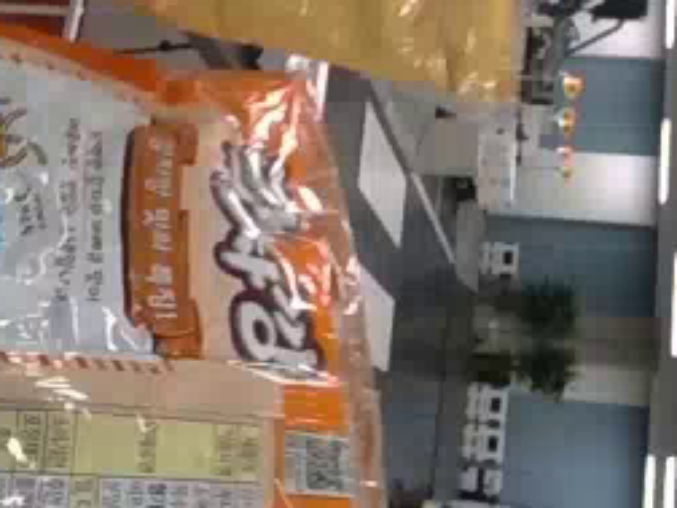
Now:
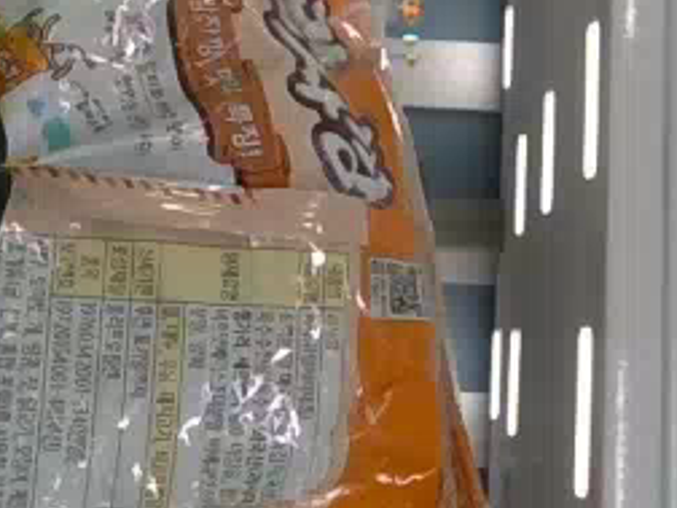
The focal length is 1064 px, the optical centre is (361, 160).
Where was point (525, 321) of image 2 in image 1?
out of view
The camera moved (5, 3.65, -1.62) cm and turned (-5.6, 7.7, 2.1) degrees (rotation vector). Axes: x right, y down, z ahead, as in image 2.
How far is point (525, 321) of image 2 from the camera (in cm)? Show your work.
In image 1: out of view, so can't triangulate
Depth by eye ≈ 727.3 cm
